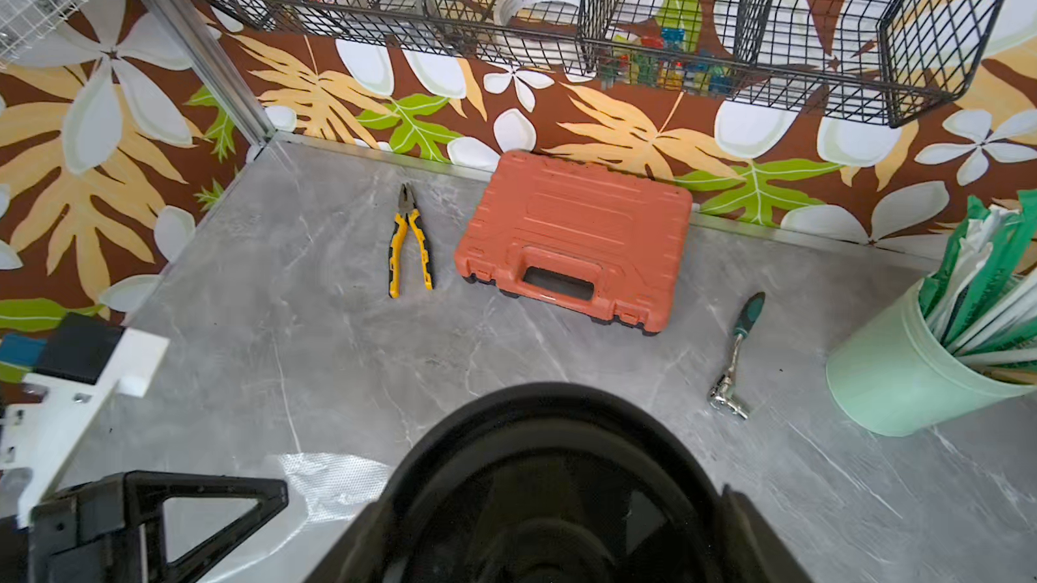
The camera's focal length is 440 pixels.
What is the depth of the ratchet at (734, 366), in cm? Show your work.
Real size ~ 12.2 cm
Edges: (728, 408), (743, 305)
Apparent size = sqrt((743 - 728)**2 + (408 - 305)**2) = 104 px
Depth = focal length * real size / apparent size = 440 * 12.2 / 104 = 51.6 cm
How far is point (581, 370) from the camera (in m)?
0.518
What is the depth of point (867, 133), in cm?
47.4
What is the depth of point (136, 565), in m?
0.208
